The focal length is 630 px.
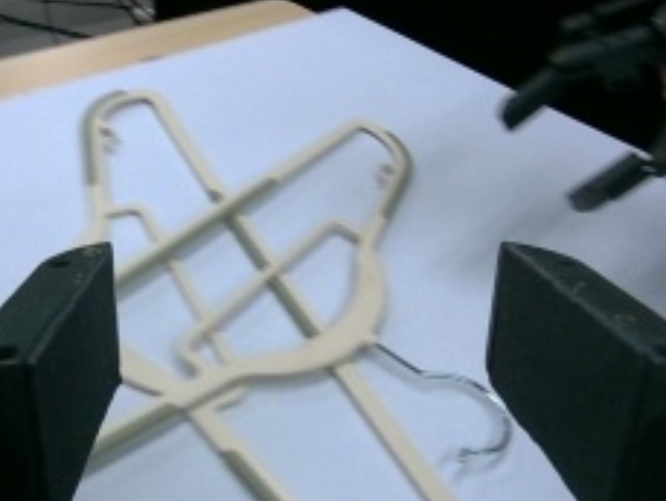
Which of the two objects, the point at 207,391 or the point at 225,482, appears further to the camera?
the point at 207,391

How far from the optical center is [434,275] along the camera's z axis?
1.336 ft

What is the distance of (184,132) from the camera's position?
0.463 m

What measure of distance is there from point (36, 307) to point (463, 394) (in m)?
0.292

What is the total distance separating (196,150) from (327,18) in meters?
0.317

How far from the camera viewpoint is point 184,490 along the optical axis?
262mm

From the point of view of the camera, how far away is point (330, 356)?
33.5cm

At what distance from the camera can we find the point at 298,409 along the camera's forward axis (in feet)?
1.010

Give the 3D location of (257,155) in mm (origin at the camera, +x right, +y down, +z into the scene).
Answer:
(-57, -70, 463)

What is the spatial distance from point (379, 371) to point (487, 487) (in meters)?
0.075

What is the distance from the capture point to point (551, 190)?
0.518 m

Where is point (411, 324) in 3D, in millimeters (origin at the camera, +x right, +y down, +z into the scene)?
(43, 42, 370)

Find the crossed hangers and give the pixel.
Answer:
(251,316)

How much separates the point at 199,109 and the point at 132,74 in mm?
74

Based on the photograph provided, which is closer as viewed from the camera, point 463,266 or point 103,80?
point 463,266

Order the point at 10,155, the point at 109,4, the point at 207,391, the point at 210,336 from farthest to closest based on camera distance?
1. the point at 109,4
2. the point at 10,155
3. the point at 210,336
4. the point at 207,391

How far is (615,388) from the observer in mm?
77

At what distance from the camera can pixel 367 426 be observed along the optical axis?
0.310 meters
